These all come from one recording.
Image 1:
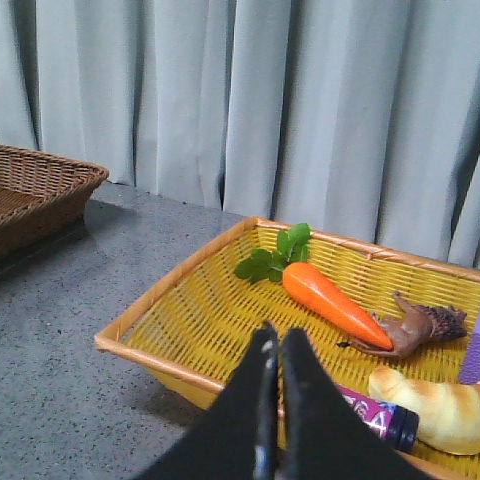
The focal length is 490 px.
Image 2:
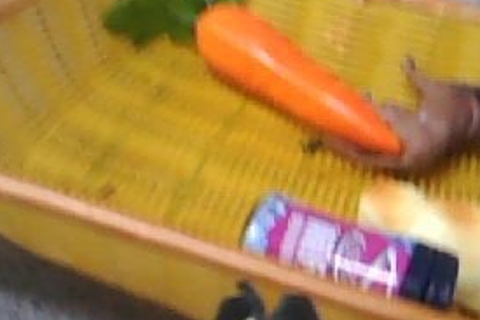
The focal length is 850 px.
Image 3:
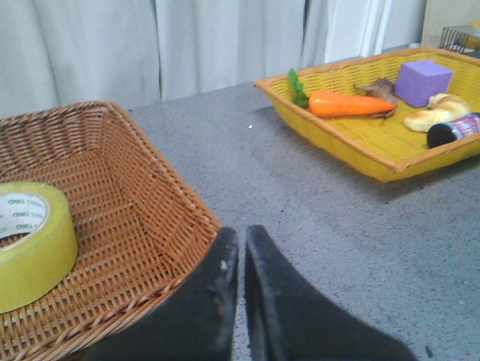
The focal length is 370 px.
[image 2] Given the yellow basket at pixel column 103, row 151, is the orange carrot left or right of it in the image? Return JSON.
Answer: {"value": "right"}
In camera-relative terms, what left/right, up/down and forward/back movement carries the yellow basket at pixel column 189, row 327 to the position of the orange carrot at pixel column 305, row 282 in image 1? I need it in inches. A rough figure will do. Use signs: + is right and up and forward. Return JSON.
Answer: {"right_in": 4, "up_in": 1, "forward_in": 3}
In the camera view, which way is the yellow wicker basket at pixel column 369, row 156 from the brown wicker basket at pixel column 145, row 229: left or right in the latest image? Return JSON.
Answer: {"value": "right"}
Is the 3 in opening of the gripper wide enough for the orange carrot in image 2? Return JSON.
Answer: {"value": true}
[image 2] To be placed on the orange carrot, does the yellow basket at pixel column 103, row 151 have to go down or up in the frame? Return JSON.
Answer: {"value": "up"}
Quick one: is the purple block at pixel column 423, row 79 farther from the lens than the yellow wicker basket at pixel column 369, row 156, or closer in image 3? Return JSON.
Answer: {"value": "farther"}
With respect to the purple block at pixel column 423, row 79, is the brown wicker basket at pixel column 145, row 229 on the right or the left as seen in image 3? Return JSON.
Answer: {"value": "left"}
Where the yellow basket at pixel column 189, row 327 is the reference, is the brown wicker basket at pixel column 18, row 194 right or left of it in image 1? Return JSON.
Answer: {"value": "left"}
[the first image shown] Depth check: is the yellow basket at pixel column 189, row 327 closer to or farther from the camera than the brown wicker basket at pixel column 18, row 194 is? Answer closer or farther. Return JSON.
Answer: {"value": "closer"}
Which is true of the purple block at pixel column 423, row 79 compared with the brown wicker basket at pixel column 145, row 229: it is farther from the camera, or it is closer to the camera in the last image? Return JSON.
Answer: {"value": "farther"}
